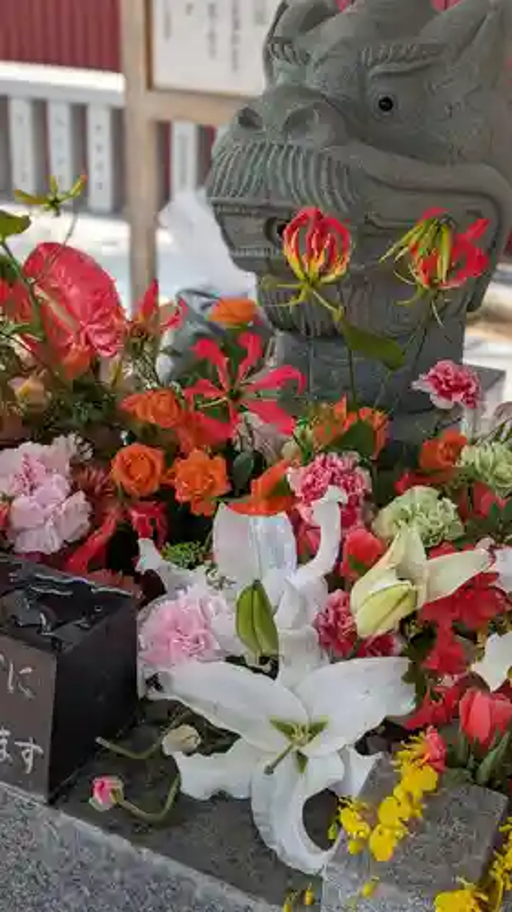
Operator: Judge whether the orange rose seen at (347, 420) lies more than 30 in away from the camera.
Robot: Yes
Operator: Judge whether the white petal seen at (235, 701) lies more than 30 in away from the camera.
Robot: Yes
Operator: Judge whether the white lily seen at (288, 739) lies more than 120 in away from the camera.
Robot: No
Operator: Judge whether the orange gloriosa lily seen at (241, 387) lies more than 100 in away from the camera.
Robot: No
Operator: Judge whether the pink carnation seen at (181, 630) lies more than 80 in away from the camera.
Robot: No
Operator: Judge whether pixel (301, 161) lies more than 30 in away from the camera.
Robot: Yes
